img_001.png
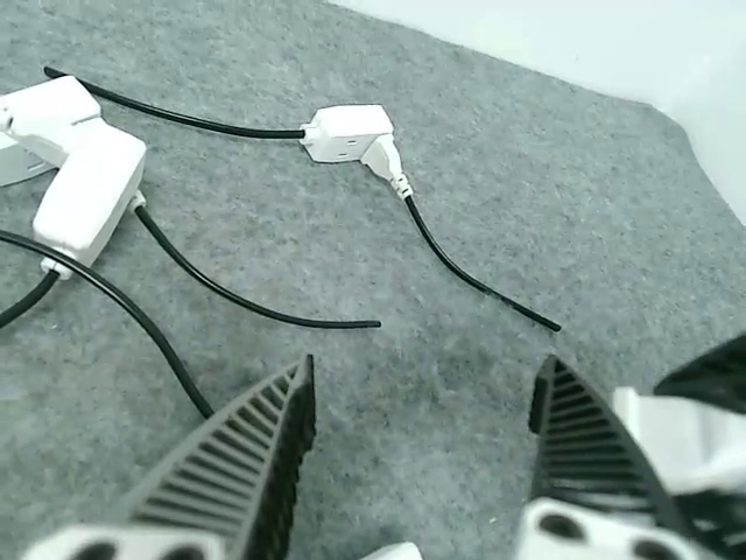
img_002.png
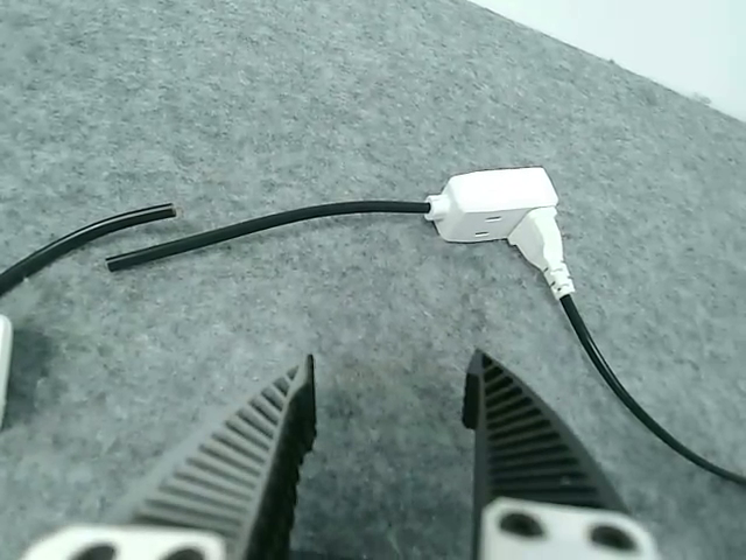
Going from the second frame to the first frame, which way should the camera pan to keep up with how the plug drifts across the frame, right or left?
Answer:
left
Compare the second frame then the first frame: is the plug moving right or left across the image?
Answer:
left
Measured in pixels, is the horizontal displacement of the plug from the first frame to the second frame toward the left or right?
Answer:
right
